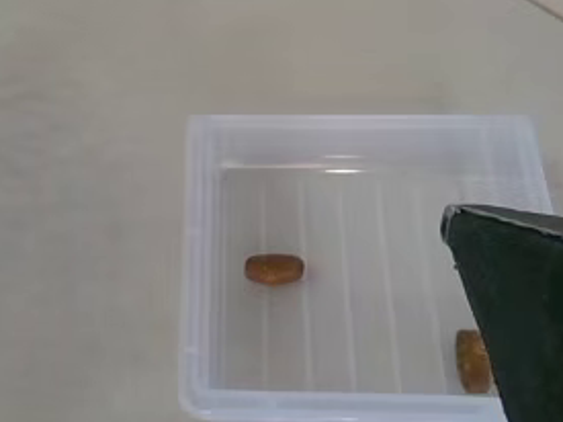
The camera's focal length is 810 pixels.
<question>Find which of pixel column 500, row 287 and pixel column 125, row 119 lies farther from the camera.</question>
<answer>Pixel column 125, row 119.</answer>
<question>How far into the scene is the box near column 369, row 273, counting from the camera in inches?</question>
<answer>11 inches.</answer>
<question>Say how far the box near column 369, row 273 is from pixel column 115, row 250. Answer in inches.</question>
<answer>3 inches.</answer>
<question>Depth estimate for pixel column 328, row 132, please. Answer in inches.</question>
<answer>11 inches.</answer>
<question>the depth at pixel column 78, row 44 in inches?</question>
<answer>12 inches.</answer>
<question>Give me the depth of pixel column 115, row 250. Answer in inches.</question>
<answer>10 inches.</answer>
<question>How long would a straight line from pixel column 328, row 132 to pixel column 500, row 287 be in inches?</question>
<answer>8 inches.</answer>
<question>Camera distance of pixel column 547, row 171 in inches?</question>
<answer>11 inches.</answer>
